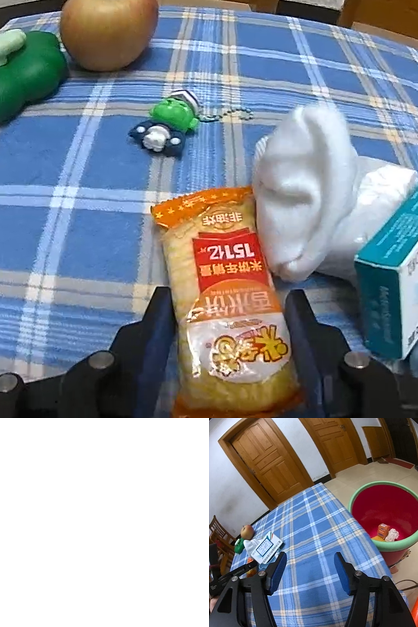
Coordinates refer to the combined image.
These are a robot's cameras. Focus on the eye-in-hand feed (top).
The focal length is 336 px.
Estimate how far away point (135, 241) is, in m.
0.142
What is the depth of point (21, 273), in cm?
12.4
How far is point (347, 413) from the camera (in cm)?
6.3
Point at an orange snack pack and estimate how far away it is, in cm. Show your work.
Location: (230, 309)
Endpoints: (175, 316), (282, 307)
Span in the image = √((282 - 175)² + (316 - 307)²) = 107 px
Actual span ≈ 3.6 cm
Distance from the camera = focal length × actual span / span in the image = 336 × 3.6 / 107 = 11.3 cm
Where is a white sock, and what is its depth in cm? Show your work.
Location: (309, 205)
Endpoints: (272, 272), (351, 140)
Span in the image = √((351 - 272)² + (272 - 140)²) = 154 px
Actual span ≈ 5.3 cm
Distance from the camera = focal length × actual span / span in the image = 336 × 5.3 / 154 = 11.6 cm
